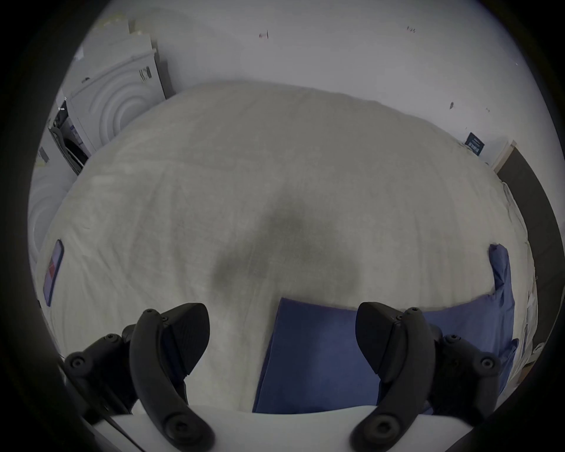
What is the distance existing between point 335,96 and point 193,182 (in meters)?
0.600

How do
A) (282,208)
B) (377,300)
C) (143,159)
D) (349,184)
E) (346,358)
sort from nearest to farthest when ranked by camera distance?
(346,358)
(377,300)
(282,208)
(349,184)
(143,159)

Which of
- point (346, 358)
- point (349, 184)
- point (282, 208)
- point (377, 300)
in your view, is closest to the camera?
point (346, 358)

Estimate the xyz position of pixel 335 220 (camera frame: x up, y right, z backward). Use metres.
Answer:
(0.007, 0.061, -0.190)

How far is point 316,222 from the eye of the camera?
188mm

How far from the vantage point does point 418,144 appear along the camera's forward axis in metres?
0.338

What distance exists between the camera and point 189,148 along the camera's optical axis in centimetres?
25.8

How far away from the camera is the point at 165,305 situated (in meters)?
0.133

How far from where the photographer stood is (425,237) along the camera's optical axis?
0.600 ft

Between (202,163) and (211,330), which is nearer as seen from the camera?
(211,330)

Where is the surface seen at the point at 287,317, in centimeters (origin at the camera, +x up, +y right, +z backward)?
(-8.2, 0.4, -13.6)

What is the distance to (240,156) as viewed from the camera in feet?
0.801

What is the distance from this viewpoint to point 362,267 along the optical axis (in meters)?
0.162

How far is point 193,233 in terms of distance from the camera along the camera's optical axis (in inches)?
6.90

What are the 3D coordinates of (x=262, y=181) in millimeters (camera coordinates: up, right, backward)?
(60, -27, -217)

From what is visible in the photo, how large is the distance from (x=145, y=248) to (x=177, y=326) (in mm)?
160

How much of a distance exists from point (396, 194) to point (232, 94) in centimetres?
57.9

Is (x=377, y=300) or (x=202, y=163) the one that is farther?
(x=202, y=163)

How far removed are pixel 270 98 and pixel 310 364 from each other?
0.607m

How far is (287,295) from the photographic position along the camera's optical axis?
0.485 ft

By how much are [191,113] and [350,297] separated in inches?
21.59

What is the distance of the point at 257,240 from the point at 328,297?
0.093 m

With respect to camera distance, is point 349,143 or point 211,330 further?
point 349,143
